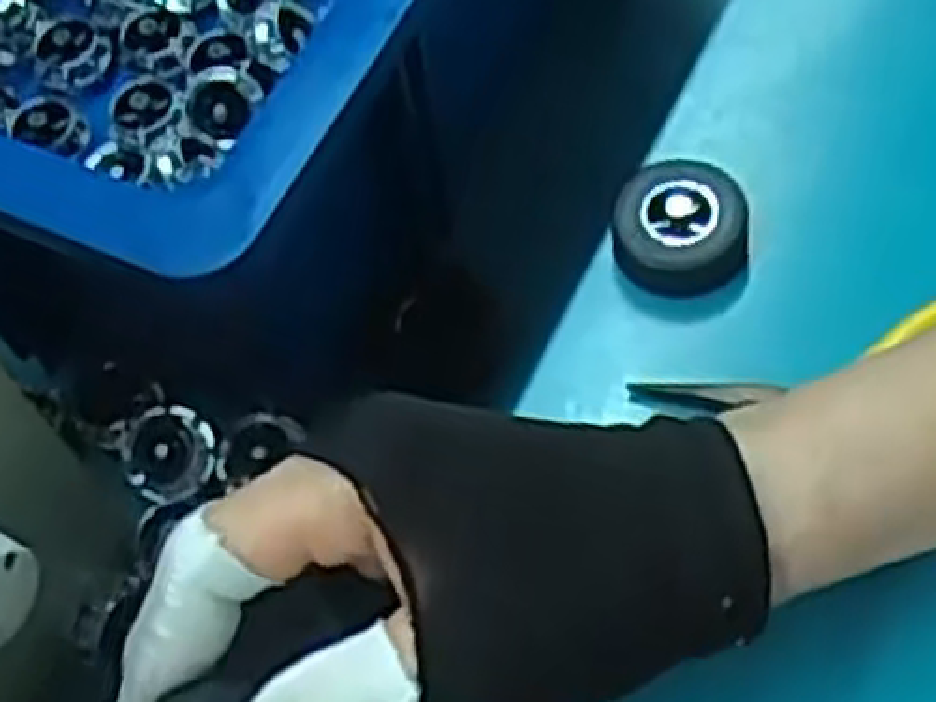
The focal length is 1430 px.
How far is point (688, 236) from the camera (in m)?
0.392
